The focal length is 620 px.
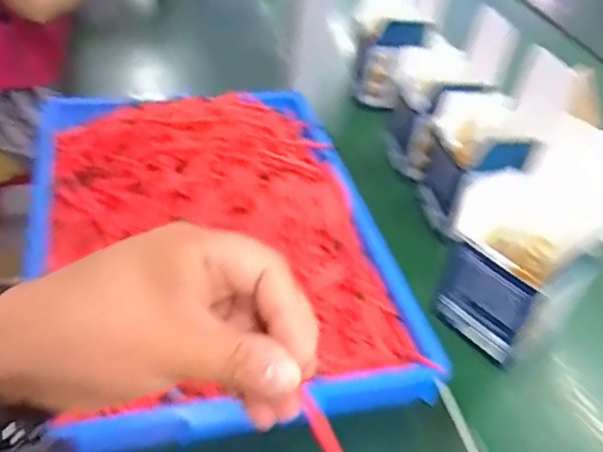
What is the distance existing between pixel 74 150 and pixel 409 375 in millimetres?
378

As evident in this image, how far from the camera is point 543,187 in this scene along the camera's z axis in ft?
1.659

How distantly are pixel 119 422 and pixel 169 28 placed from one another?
1.070m

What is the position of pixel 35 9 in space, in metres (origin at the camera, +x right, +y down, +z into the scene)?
(-0.449, -0.366, 1.058)

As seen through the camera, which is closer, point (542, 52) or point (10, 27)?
point (542, 52)

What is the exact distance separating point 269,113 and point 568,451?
1.428 ft

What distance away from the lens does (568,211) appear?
1.611 ft

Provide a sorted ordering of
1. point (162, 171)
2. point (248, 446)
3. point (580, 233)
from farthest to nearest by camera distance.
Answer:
point (162, 171), point (580, 233), point (248, 446)

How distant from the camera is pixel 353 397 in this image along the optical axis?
431mm

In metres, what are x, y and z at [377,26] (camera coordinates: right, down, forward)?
(0.098, -0.256, 0.794)

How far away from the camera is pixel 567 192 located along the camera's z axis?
493 mm

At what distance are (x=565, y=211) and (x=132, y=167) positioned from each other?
0.377 meters

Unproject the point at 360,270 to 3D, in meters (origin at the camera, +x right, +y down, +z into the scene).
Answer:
(0.050, 0.038, 0.528)

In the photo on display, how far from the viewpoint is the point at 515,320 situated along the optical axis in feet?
1.609

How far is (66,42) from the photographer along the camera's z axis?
120.3 centimetres

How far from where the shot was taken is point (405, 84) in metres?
0.698

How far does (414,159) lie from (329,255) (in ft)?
0.745

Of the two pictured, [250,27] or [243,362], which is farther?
[250,27]

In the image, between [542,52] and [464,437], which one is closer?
[464,437]

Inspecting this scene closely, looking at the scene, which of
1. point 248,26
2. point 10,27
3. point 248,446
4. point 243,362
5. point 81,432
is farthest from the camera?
point 248,26

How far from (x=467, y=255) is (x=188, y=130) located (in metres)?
0.287

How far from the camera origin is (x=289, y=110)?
2.300 ft

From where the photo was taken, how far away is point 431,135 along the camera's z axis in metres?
0.667
